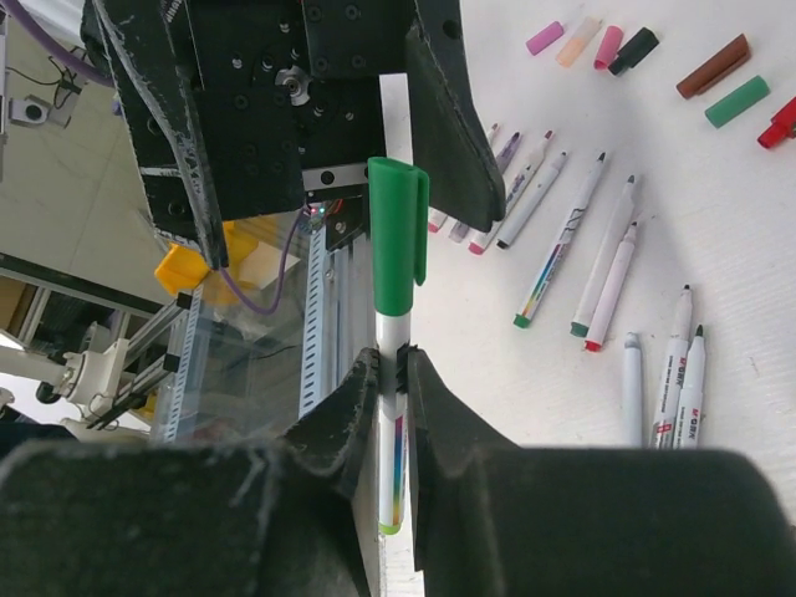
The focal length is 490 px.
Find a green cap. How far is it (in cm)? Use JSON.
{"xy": [399, 185], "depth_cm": 11.0}
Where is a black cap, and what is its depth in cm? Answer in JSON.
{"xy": [642, 42], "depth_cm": 33.8}
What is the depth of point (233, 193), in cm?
19.3
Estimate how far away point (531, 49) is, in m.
0.43
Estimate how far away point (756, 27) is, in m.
0.29
